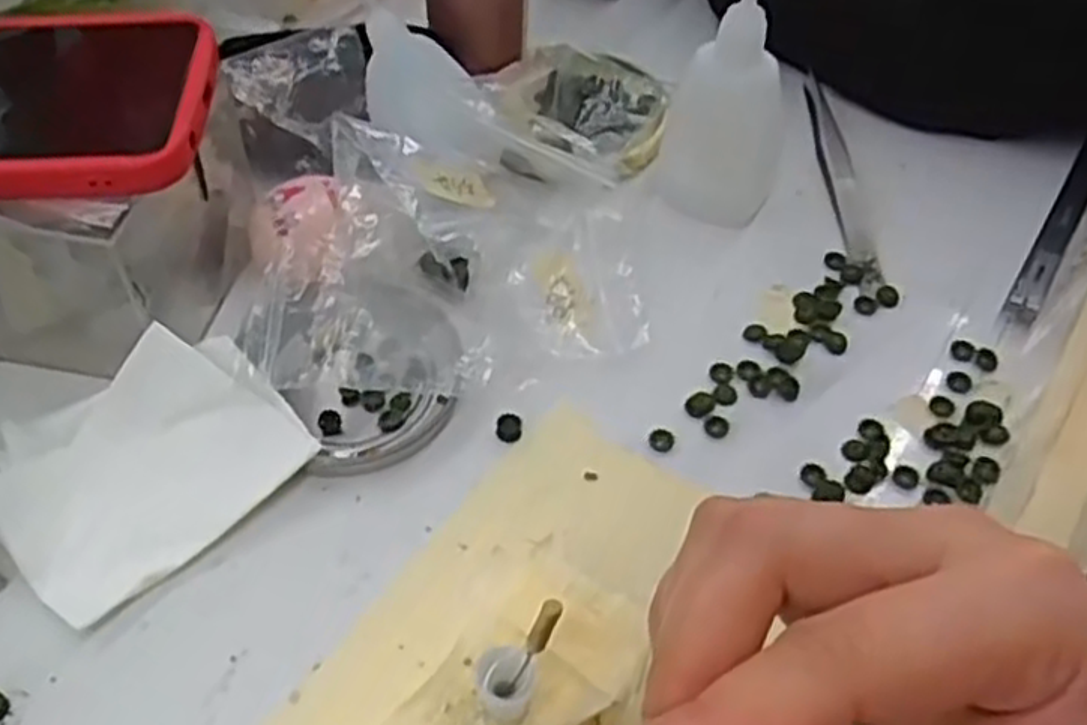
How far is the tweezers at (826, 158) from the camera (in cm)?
40.6
